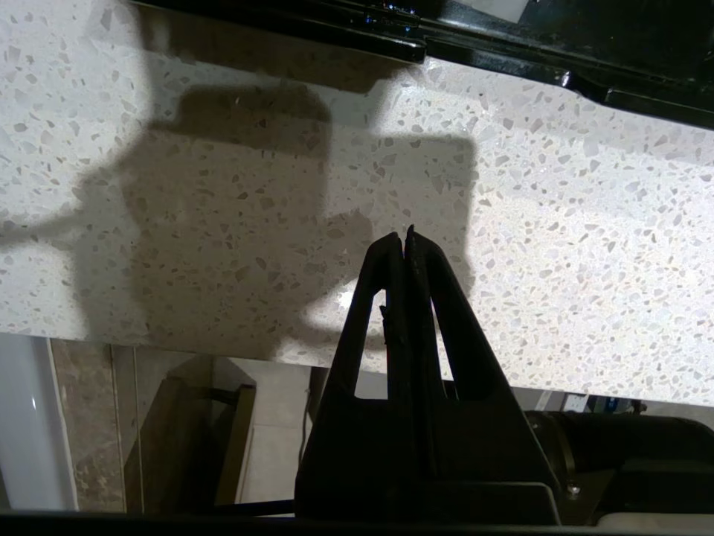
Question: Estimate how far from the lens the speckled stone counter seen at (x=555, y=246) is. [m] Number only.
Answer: 0.188

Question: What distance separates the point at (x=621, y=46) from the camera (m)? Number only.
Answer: 0.144

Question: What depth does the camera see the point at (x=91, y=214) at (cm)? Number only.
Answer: 17.4

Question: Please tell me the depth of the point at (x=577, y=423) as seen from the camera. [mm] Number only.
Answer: 422

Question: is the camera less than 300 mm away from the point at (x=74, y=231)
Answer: yes

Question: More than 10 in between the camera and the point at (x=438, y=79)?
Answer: no

